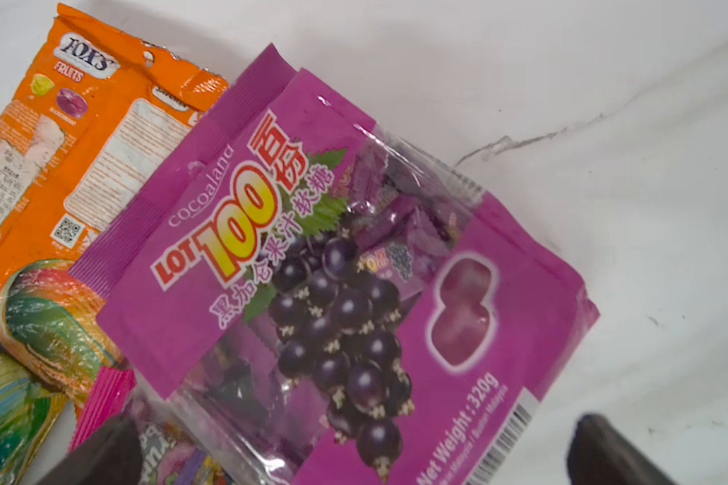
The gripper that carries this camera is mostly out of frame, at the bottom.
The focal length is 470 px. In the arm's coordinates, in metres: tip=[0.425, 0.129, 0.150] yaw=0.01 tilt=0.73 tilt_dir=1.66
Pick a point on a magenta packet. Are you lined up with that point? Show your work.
Magenta packet: at (351, 325)
Spot straight below the gripper: (370, 390)
Gap right in the picture ≈ -0.008 m
Gap up in the picture ≈ 0.021 m
Picture right, in the arm's axes = (cos(yaw), sin(yaw)) = (cos(0.01), sin(0.01)) = (1.000, 0.010)
Picture up, in the arm's axes = (-sin(yaw), cos(yaw)) = (-0.010, 1.000)
Move = gap right × picture right + gap up × picture up = -0.008 × (1.000, 0.010) + 0.021 × (-0.010, 1.000) = (-0.008, 0.021) m
Goal = tip + move = (0.425, 0.129) + (-0.008, 0.021) = (0.417, 0.150) m
Length of the move = √((-0.008)² + 0.021²) = 0.022 m
Lined up (within 0.02 m)? 0.022 ≥ 0.02, so no
